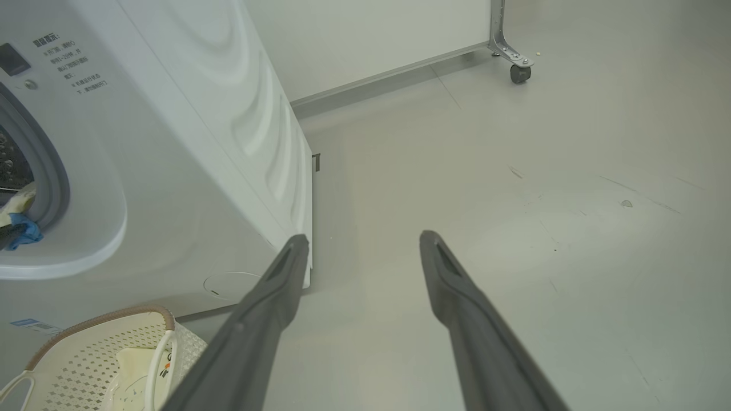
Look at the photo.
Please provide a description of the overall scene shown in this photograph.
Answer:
A white front-loading washing machine stands at the left with its round door opening partly in view and some fabric visible at the opening. A light-coloured perforated basket with a brown rim sits in front of it, and two dark gripper fingers extend into the view from the bottom edge. Beyond them is a mostly bare floor, with a white panel and a wheeled support leg in the background.
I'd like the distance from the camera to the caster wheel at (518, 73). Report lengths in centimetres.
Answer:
about 79.4 centimeters
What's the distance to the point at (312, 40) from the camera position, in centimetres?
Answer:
about 77.4 centimeters
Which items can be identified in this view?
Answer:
The view contains a white washing machine, some fabric, a perforated basket, a white panel, a support leg with a caster wheel, and two dark gripper fingers.
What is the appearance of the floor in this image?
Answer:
The floor is smooth, pale grey and slightly glossy, with a few scuffs and marks.
